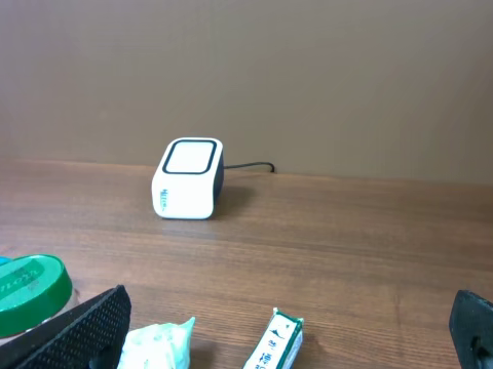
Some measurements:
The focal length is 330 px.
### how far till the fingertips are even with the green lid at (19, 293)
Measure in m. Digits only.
0.112

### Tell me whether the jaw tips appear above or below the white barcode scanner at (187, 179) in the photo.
Below

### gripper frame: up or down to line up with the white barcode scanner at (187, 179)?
down

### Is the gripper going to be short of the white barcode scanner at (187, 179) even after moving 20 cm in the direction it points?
Yep

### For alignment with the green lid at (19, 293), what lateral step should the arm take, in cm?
left: 19.9

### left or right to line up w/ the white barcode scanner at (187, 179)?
left

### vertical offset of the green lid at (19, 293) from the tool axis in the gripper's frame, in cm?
down: 10.2

